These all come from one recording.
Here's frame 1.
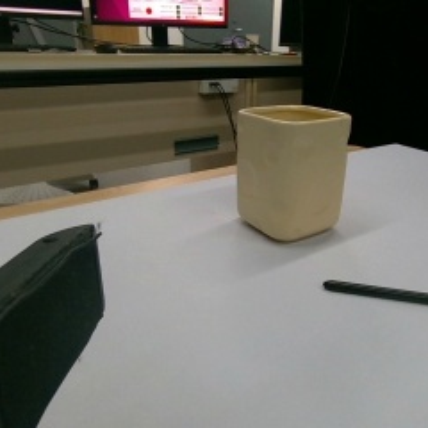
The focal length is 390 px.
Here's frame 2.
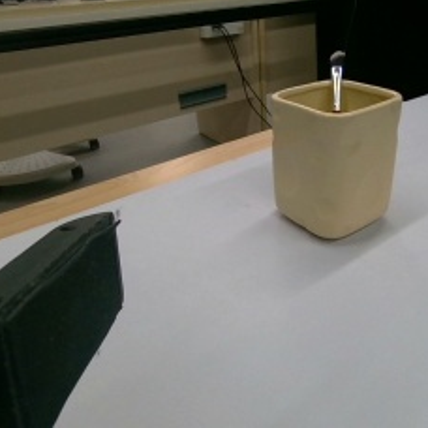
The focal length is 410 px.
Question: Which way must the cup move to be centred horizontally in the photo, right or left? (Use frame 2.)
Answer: Left.

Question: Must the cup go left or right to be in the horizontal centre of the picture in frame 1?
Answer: Left.

